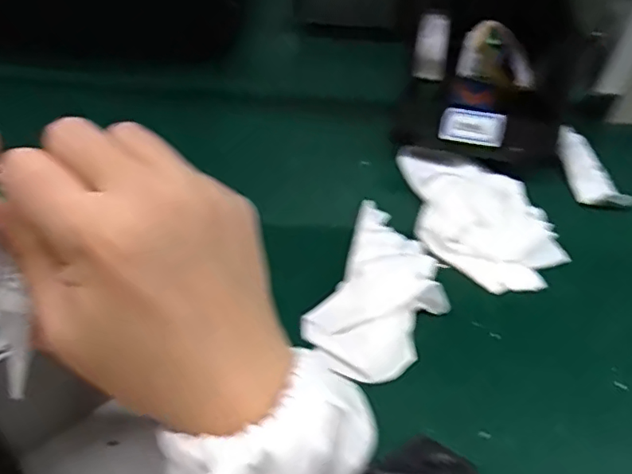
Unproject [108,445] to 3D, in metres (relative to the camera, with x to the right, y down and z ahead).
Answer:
(-0.136, 0.137, 0.380)

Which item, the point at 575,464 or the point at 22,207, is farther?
the point at 575,464

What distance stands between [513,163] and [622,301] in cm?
17.0

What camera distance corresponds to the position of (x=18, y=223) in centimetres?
19.2

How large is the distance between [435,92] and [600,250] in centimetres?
22.1

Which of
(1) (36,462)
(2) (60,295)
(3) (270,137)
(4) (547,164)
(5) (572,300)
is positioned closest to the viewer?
(2) (60,295)

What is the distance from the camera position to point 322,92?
0.75 m

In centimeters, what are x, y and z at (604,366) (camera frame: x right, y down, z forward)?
(21.8, 9.8, 43.9)

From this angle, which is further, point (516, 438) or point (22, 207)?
point (516, 438)

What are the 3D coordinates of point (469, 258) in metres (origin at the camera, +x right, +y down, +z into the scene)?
(0.132, 0.018, 0.494)

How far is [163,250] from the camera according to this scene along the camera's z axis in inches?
7.21

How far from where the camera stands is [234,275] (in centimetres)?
20.6

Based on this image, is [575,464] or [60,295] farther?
[575,464]

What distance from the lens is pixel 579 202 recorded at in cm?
55.2

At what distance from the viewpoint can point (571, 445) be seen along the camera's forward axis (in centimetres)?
40.3

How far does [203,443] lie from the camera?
192 mm

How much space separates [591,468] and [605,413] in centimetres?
4.3

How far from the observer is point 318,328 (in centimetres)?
43.8

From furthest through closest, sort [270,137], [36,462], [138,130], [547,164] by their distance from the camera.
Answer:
[270,137]
[547,164]
[36,462]
[138,130]

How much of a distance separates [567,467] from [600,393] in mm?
65

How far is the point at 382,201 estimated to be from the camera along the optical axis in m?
0.55

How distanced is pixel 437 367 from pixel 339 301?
0.290 ft

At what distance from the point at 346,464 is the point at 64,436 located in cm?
25.0
